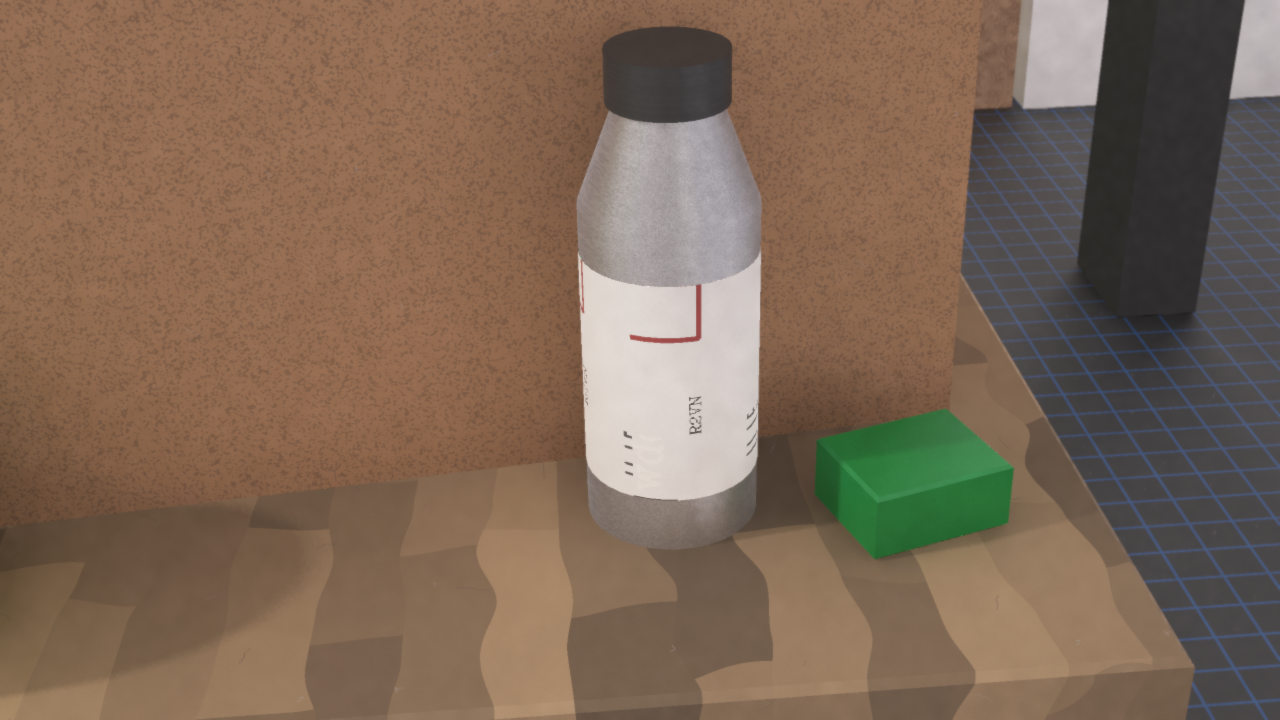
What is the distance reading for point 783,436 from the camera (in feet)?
1.550

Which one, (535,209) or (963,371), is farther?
(963,371)

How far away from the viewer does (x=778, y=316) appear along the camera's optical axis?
455 millimetres

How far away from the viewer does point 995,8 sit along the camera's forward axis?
3.247 m

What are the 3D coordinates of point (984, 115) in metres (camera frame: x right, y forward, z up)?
(0.685, 3.322, 0.486)

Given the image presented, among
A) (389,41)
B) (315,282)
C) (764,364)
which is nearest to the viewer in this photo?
(389,41)

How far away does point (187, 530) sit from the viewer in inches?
17.20

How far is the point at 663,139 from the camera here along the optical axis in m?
0.380

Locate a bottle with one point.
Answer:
[670,296]

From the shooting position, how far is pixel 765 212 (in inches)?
17.30

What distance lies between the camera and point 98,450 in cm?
43.5

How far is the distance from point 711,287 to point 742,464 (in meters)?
0.055

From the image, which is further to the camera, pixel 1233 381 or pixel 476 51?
pixel 1233 381

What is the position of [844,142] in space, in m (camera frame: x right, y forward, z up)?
(0.053, 0.434, 0.057)

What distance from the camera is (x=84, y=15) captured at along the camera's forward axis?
0.382m

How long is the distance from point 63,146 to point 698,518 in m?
0.178

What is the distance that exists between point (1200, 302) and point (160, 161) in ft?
7.891

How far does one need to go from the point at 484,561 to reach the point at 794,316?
108 millimetres
